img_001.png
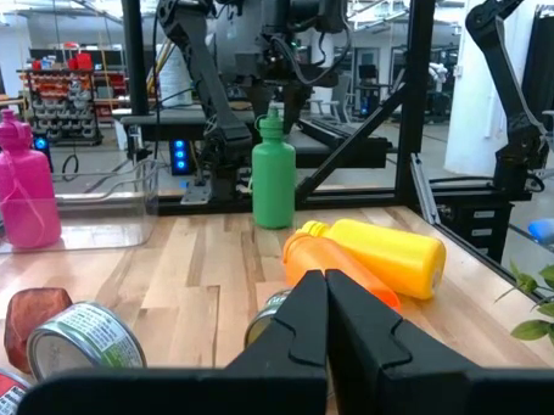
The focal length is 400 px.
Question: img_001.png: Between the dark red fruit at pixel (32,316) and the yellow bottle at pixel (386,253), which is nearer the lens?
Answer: the dark red fruit

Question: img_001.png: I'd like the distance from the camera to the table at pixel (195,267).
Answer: 0.544 m

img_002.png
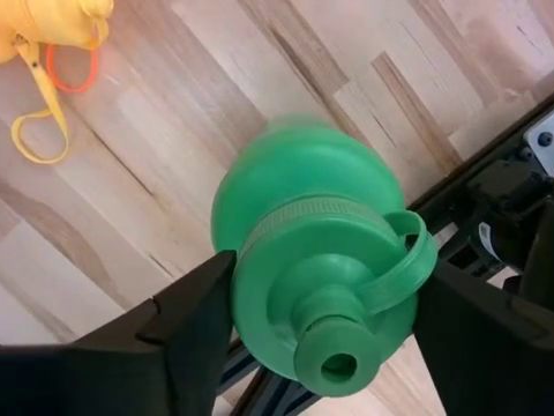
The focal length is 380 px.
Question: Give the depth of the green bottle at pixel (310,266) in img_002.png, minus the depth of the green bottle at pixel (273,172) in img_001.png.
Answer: -0.548 m

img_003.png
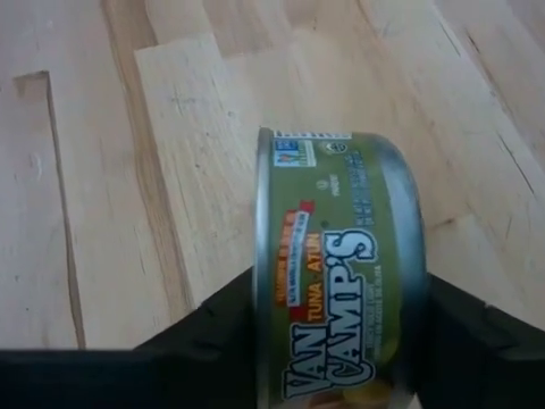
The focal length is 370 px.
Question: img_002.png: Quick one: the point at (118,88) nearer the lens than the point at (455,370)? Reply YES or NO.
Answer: NO

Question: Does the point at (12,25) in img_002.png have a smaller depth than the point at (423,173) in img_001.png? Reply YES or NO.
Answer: YES

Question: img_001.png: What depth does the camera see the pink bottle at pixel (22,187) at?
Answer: 0.553 m

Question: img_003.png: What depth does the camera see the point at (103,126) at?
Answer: 0.191 m

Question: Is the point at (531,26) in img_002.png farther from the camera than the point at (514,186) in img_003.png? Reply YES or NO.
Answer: YES

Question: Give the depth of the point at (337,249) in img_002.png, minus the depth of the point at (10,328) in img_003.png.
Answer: -0.065 m

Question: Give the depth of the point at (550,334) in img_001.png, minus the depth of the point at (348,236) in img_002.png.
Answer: 0.230 m

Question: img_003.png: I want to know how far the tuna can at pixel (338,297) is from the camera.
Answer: 0.075 m

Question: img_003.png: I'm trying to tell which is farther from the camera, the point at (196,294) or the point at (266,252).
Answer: the point at (196,294)

